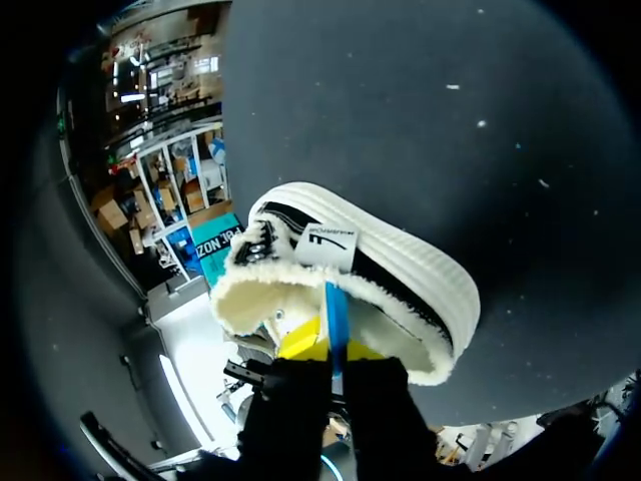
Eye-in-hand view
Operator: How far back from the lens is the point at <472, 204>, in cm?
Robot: That's 8.9 cm.
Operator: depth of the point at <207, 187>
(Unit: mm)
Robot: That's 2088 mm.
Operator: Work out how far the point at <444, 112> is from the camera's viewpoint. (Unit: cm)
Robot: Maybe 7.7 cm.
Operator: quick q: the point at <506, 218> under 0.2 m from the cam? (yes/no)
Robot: Yes
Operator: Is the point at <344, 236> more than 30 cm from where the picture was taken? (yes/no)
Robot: No
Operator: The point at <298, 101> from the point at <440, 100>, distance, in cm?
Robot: 13.3 cm
